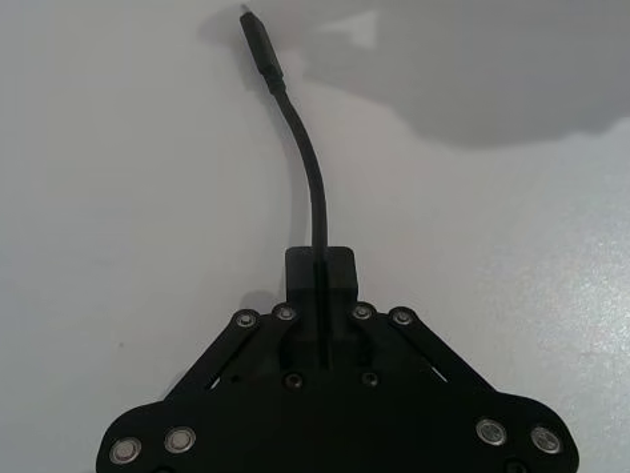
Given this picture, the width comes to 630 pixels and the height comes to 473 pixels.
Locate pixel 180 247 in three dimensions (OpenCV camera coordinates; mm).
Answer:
(-48, 4, 185)

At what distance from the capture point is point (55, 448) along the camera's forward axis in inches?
6.33

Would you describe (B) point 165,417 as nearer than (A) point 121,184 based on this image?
Yes

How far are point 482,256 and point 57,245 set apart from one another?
0.15 m

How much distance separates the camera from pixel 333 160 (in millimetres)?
196

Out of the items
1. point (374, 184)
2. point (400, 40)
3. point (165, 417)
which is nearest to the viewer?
point (165, 417)

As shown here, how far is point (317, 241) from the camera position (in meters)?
0.17

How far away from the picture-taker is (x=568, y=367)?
16.4cm

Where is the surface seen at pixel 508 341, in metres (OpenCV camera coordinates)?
(0.061, 0.033, 0.168)

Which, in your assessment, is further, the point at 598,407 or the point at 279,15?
the point at 279,15

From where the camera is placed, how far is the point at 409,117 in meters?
0.20

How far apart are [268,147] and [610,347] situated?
0.13 metres

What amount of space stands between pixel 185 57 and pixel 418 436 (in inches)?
7.01

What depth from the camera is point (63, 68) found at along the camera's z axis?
0.22 m

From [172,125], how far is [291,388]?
0.13m

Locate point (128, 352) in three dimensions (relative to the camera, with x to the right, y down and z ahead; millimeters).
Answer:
(-61, 38, 171)

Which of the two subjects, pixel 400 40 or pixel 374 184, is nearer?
pixel 374 184

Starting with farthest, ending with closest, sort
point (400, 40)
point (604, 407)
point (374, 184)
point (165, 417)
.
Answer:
point (400, 40), point (374, 184), point (604, 407), point (165, 417)

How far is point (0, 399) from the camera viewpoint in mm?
167

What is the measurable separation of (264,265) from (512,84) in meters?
0.12

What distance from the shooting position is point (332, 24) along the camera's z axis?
0.22 metres

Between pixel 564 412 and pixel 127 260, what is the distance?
150mm

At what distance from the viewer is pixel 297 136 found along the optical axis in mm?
197
